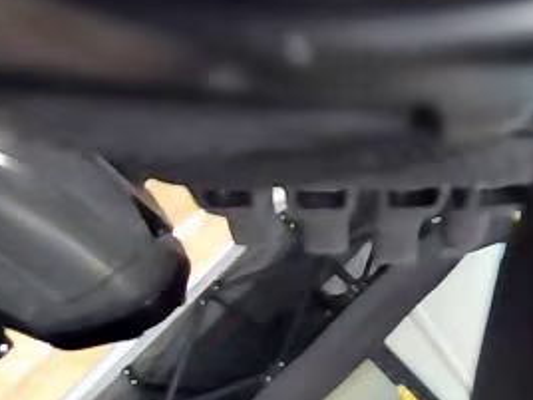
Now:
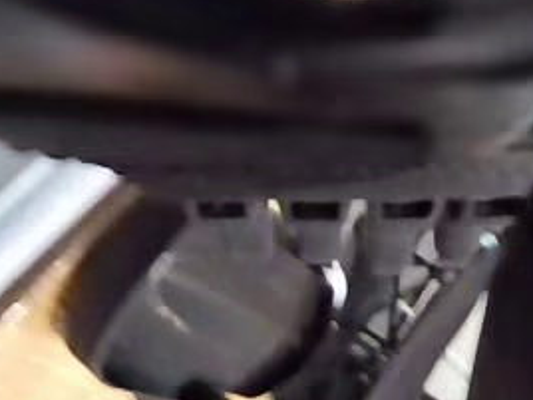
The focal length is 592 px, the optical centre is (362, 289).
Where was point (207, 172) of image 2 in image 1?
on the gripper
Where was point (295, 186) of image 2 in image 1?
on the gripper
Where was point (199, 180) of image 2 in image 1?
on the gripper
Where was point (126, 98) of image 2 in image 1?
on the gripper
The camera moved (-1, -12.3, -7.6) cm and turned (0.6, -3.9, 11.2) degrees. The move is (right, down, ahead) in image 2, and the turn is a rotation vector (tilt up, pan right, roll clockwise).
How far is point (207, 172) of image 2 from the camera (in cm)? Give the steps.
In image 1: it moves with the camera, so can't triangulate
Depth ≈ 6.5 cm
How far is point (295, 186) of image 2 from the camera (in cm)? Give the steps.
In image 1: it moves with the camera, so can't triangulate
Depth ≈ 7.2 cm
